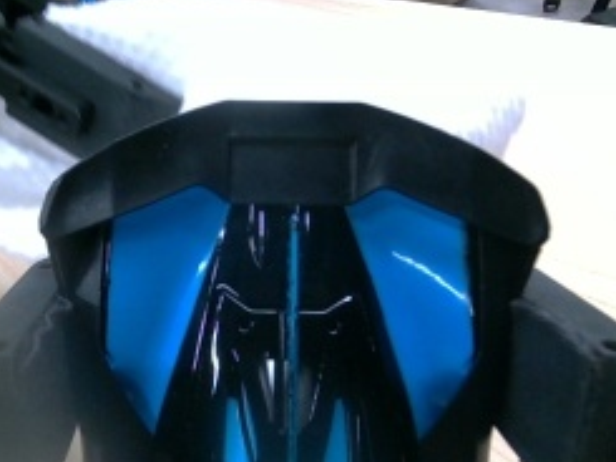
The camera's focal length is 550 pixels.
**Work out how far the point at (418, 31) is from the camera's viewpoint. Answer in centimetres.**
About 45.1 centimetres

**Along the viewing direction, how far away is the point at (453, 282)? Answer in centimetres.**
About 7.7 centimetres

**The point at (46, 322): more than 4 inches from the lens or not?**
No

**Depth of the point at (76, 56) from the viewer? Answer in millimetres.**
About 107 millimetres

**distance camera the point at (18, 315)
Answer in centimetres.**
About 6.8 centimetres

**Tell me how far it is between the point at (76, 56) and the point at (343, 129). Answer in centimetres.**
About 6.7 centimetres

